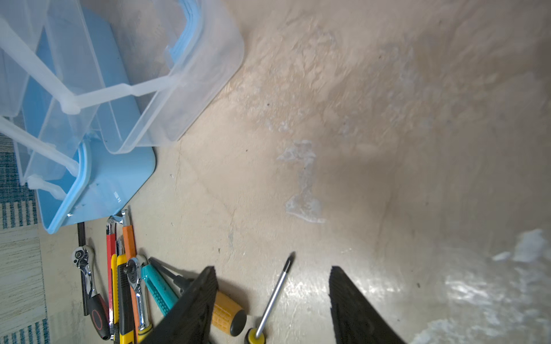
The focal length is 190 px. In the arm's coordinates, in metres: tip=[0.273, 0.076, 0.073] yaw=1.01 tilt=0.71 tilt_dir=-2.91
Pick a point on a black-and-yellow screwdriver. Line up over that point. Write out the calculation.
Black-and-yellow screwdriver: at (274, 295)
Where the gripper would land: (311, 242)
Offset right in the image ≈ -0.032 m
Offset up in the image ≈ -0.045 m
Image right, in the arm's axes = (cos(yaw), sin(yaw)) = (cos(1.01), sin(1.01)) = (0.532, 0.847)
Image up, in the arm's axes = (-sin(yaw), cos(yaw)) = (-0.847, 0.532)
Move = offset right * image right + offset up * image up = -0.032 * (0.532, 0.847) + (-0.045) * (-0.847, 0.532) = (0.021, -0.051) m
Target = tip + move = (0.273, 0.076) + (0.021, -0.051) = (0.294, 0.025) m
Length of the move = sqrt(0.021^2 + (-0.051)^2) = 0.055 m
Lined up already (within 0.02 m)? 0.055 >= 0.02, so no
